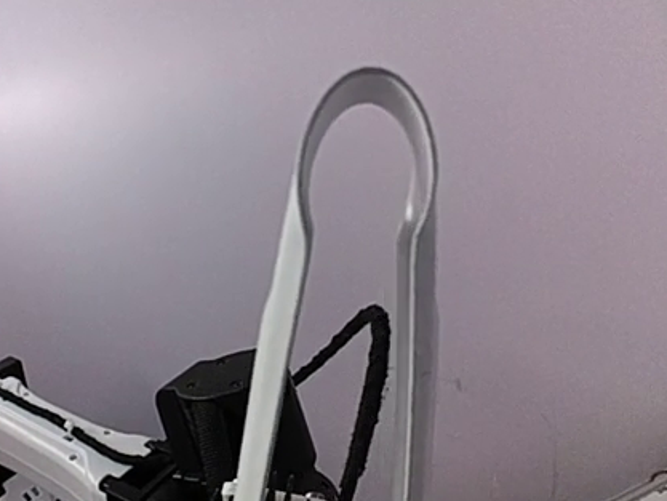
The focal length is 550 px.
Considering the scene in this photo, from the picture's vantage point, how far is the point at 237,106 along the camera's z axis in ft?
1.805

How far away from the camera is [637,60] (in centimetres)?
54.4

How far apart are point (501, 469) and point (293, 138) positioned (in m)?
0.453

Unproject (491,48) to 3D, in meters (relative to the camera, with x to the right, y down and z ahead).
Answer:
(0.171, -0.216, 0.543)

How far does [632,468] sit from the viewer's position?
0.604m

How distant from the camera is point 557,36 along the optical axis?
541mm

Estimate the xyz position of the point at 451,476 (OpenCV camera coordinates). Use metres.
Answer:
(0.143, 0.267, 0.603)

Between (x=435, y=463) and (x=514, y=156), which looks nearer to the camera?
(x=514, y=156)

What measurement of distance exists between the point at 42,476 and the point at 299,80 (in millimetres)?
437

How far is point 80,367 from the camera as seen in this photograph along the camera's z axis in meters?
0.585

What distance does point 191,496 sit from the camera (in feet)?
0.914

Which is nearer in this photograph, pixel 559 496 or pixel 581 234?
pixel 581 234

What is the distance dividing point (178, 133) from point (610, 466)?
658mm

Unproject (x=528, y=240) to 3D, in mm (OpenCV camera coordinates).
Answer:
(212, -11, 569)

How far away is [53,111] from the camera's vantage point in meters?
0.548

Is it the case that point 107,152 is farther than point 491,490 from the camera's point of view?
No

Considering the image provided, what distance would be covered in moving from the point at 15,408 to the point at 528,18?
0.619m

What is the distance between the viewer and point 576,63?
0.545 meters

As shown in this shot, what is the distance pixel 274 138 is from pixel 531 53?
295 millimetres

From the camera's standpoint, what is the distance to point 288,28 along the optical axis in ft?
1.771

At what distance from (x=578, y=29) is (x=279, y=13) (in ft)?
1.091
